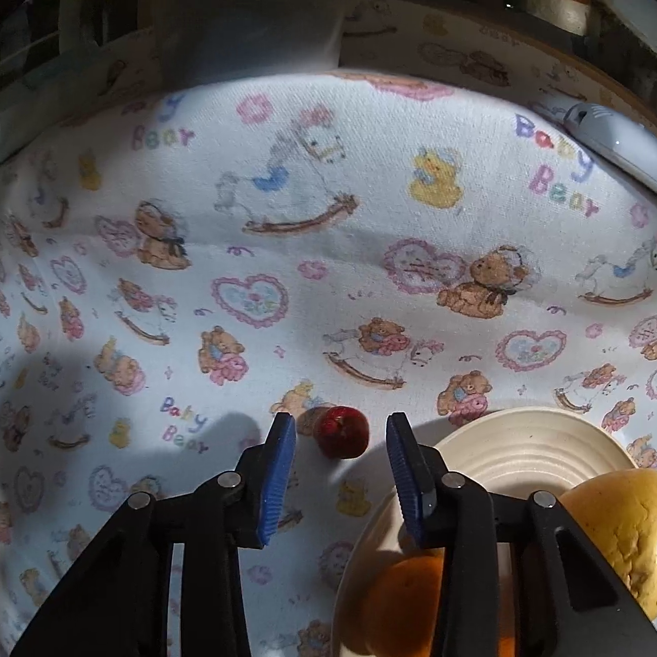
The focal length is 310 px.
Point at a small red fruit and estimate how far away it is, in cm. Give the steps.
Position in the image: (341, 429)
Edges: (313, 432), (369, 432)
Span in pixels = 369 - 313 = 56 px
Real span ≈ 2.6 cm
Depth = focal length * real span / span in pixels = 310 * 2.6 / 56 = 14.4 cm
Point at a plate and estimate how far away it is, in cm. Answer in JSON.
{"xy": [516, 453], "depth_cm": 13.3}
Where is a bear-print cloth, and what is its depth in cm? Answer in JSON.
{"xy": [243, 272], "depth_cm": 11.9}
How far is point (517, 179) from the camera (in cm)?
7.1
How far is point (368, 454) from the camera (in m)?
0.146
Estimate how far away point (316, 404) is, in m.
0.159
